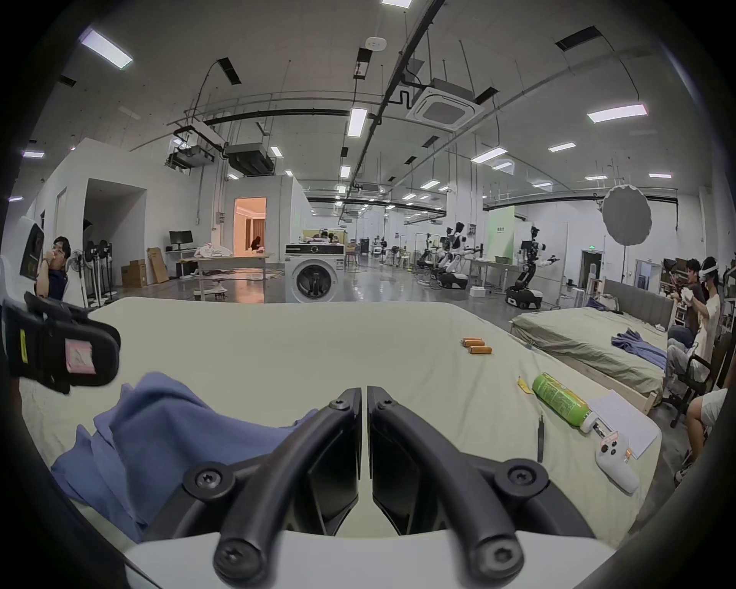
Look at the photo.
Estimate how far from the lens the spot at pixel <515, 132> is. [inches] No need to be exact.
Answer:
183 in
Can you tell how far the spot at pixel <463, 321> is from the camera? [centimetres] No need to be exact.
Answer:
86 cm
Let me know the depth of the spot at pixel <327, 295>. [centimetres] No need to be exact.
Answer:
218 cm
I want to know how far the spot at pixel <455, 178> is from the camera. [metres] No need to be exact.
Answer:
6.27 m
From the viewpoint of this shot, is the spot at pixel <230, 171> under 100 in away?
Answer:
no
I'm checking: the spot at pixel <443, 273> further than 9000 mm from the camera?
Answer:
no
